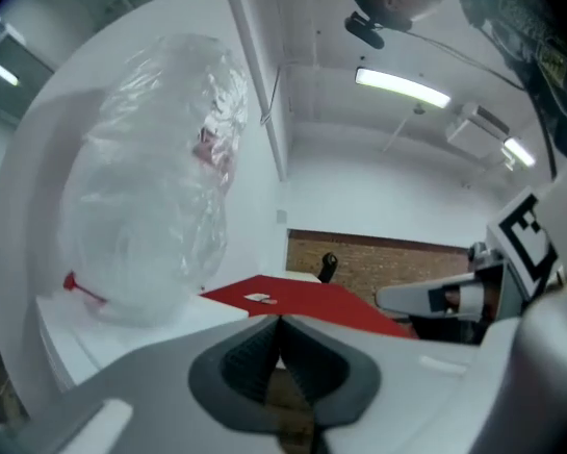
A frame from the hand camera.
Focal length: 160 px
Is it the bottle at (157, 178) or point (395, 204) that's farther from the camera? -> point (395, 204)
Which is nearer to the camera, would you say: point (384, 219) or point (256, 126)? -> point (256, 126)
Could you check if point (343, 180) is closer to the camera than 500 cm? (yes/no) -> yes
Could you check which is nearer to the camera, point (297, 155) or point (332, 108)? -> point (332, 108)
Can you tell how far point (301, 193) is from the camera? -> 236 cm
